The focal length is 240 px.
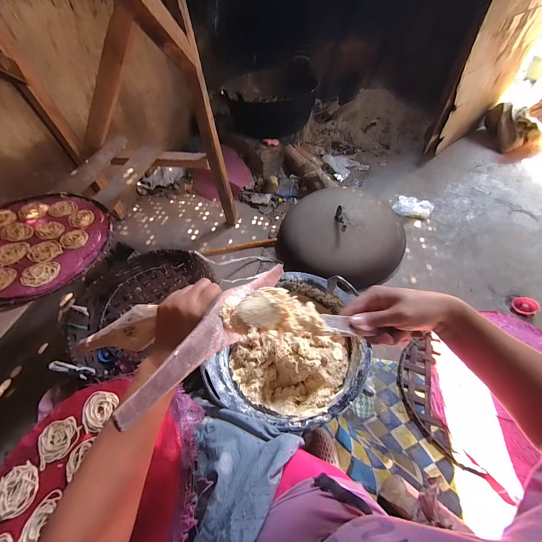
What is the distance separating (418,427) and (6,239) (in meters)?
1.205

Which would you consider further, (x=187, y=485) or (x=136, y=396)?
(x=187, y=485)

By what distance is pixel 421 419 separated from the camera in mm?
629

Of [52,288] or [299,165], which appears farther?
[299,165]

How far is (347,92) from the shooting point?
1.567m

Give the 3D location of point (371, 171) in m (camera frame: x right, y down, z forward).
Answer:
(0.571, -0.563, 1.350)

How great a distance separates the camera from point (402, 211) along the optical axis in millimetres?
1092

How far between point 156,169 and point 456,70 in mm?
1539

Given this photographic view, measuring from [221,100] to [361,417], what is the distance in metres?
1.990

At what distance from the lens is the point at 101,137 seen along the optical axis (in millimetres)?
914

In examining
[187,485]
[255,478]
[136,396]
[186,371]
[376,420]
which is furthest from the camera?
[376,420]

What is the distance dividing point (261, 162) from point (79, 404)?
1246 mm

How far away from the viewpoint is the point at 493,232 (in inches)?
38.82

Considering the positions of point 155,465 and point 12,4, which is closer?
point 155,465

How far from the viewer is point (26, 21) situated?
840 mm

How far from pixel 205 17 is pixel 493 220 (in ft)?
6.419

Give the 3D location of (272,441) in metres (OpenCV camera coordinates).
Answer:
(0.003, 0.334, 0.467)

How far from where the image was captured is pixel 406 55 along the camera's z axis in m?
1.418

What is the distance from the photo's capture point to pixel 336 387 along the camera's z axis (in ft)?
2.007

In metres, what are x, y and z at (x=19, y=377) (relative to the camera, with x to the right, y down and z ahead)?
(-0.879, 0.372, 0.835)

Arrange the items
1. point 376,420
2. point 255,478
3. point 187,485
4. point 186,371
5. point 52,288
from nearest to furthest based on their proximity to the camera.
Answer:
point 186,371 → point 187,485 → point 255,478 → point 52,288 → point 376,420

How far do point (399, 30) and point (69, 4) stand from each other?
1.628m

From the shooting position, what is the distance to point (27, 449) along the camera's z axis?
0.429 metres
